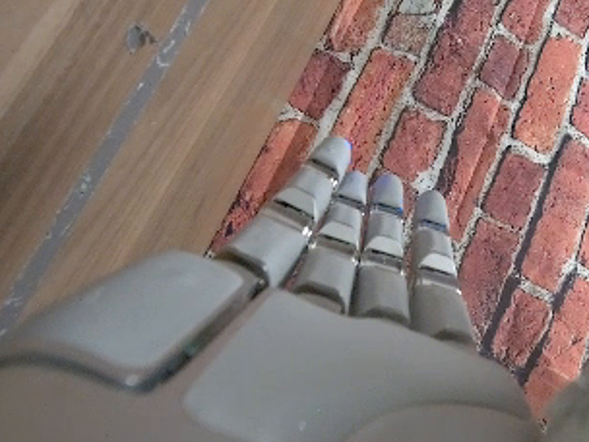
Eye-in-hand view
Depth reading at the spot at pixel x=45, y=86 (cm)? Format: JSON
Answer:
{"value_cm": 22.6}
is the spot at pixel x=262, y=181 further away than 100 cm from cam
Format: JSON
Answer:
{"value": false}
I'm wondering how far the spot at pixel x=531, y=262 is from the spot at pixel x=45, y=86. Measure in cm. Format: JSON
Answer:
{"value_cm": 46.8}
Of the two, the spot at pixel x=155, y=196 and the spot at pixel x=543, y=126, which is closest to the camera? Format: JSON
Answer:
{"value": "spot at pixel x=155, y=196"}
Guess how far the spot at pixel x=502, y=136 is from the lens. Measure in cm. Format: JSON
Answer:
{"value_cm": 49.9}
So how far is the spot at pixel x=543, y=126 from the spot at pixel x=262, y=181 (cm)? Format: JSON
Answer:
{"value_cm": 36.0}
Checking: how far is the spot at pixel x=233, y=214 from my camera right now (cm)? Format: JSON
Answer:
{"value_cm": 54.1}
